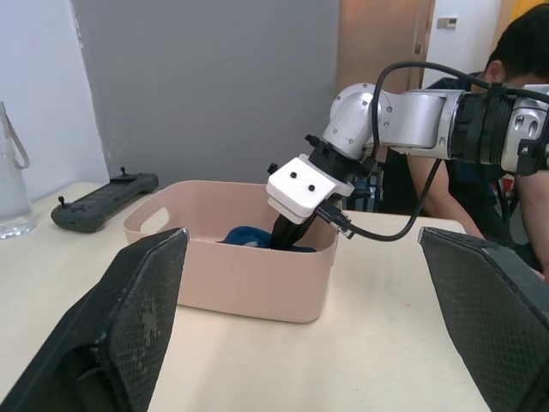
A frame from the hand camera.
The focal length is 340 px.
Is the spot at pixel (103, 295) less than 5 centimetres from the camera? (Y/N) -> N
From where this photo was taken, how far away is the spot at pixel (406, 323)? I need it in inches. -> 14 inches, roughly.
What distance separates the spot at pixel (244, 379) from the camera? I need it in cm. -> Approximately 30 centimetres.
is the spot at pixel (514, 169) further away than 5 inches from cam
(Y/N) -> Y
